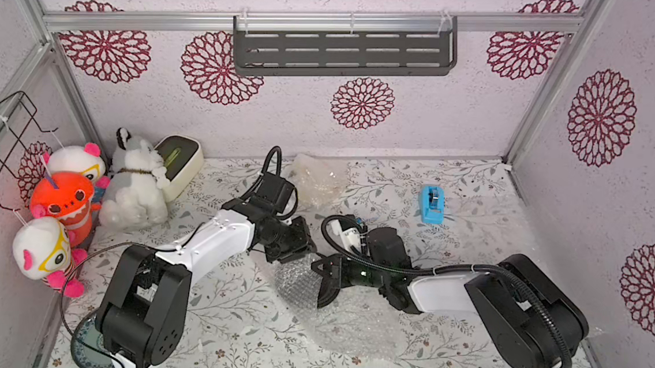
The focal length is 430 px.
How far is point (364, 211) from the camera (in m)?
1.130
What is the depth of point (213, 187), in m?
1.180
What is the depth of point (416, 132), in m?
1.225
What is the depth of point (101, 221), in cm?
101.7
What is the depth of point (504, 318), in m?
0.512
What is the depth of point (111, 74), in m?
1.066
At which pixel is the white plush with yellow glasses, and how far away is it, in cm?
(42, 248), 82.0 cm
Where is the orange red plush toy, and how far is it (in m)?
(64, 197), 0.907 m
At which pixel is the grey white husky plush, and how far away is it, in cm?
(135, 197), 100.3 cm
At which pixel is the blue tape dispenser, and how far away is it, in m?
(433, 199), 1.102 m
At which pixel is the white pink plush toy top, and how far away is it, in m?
(87, 159), 0.960 m
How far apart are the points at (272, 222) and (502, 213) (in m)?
0.704
